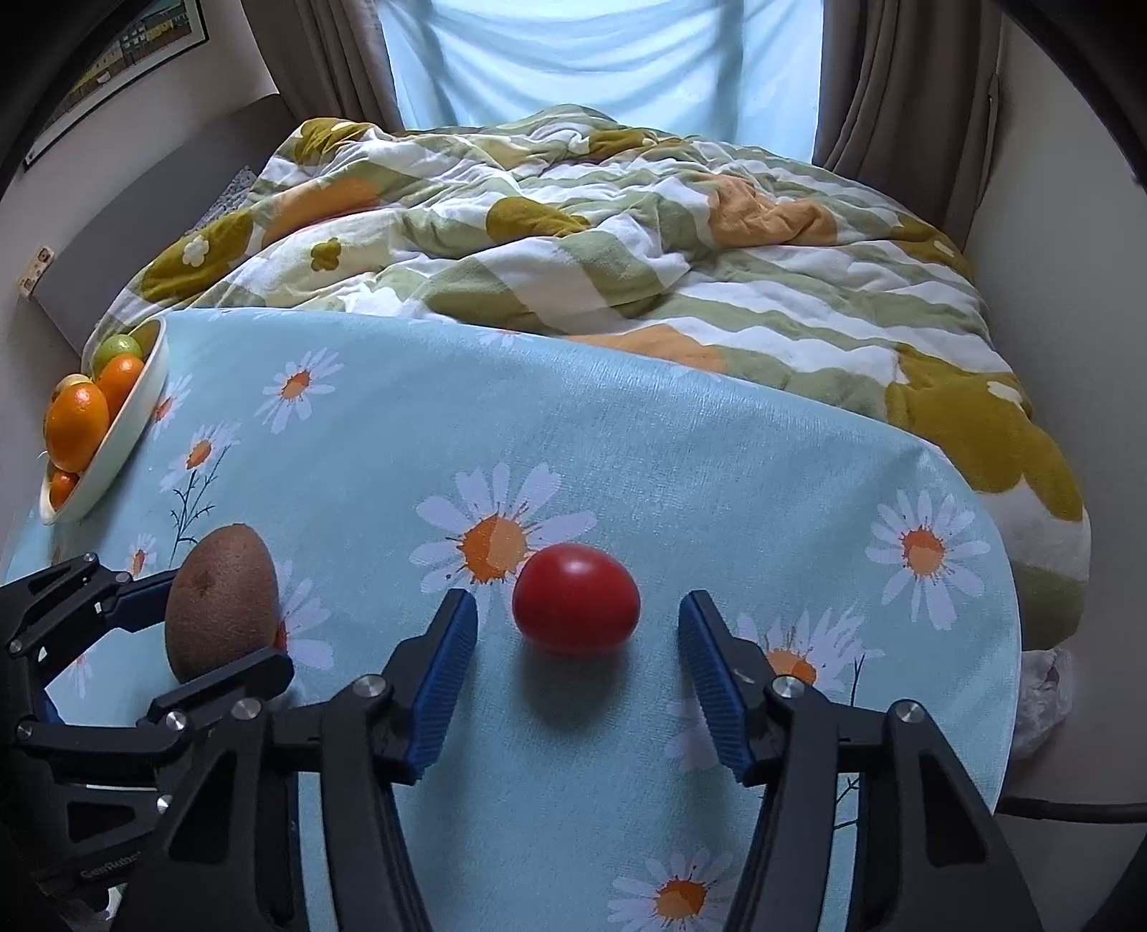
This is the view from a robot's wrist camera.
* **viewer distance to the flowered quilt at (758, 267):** 506 mm.
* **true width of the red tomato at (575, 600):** 33 mm.
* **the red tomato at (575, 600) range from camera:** 106 mm.
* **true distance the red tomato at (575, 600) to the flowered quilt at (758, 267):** 576 mm.
